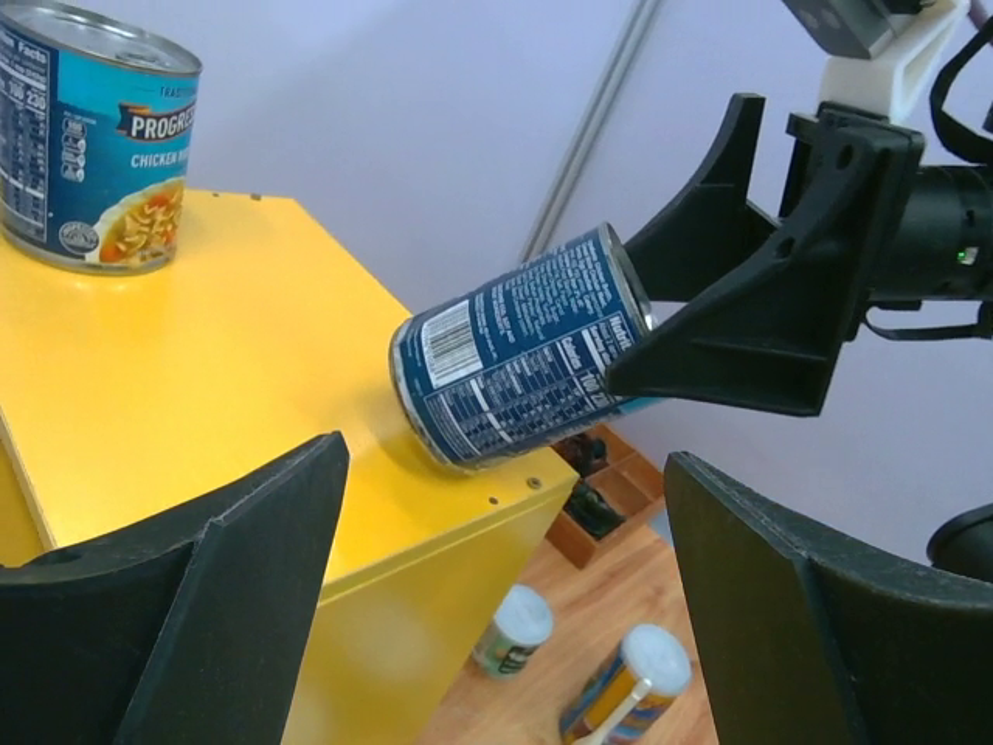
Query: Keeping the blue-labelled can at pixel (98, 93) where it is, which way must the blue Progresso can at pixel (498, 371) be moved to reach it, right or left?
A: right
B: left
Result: B
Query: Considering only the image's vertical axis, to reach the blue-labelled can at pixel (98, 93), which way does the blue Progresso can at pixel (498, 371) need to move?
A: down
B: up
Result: B
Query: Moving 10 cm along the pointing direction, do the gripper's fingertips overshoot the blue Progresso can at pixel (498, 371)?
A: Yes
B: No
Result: A
